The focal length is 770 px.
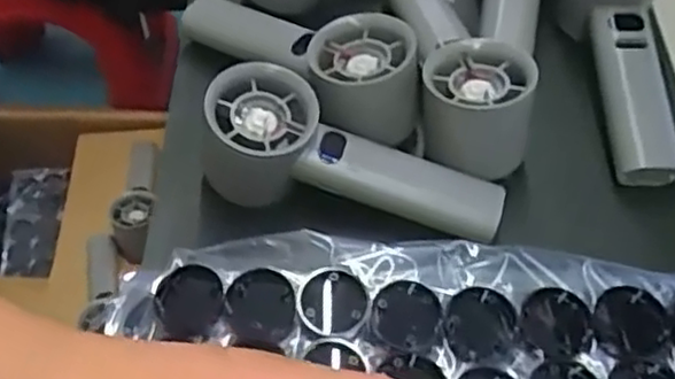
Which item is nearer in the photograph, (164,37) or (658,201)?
(658,201)

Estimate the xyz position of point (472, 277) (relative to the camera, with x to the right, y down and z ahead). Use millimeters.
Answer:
(59, 39, 349)

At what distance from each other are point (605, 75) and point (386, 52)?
0.432ft

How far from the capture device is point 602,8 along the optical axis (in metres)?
0.451

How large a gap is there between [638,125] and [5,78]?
4.139ft

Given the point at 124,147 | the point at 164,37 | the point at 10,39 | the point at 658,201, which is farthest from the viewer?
the point at 10,39

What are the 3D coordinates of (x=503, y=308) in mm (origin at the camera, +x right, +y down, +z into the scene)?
(70, 50, 333)

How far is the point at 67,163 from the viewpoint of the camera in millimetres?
1004

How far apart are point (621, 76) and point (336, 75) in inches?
6.49

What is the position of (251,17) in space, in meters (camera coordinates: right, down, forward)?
(-0.052, -0.105, 0.465)

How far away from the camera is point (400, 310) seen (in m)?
0.329

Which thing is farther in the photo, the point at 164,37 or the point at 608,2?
the point at 164,37

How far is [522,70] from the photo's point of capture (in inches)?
15.77

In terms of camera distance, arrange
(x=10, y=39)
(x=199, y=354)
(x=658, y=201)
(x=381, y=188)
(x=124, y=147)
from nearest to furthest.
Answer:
(x=199, y=354) → (x=381, y=188) → (x=658, y=201) → (x=124, y=147) → (x=10, y=39)

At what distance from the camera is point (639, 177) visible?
41.9cm

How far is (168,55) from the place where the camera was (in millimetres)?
1109

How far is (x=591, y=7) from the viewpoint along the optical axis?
457 millimetres

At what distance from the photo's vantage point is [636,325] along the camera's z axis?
336 millimetres

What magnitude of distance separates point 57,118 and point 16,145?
3.20 inches

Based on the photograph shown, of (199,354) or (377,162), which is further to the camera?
(377,162)

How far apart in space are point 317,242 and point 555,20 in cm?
23.9

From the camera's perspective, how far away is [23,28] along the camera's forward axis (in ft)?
5.189

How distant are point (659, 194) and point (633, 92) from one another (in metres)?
0.058
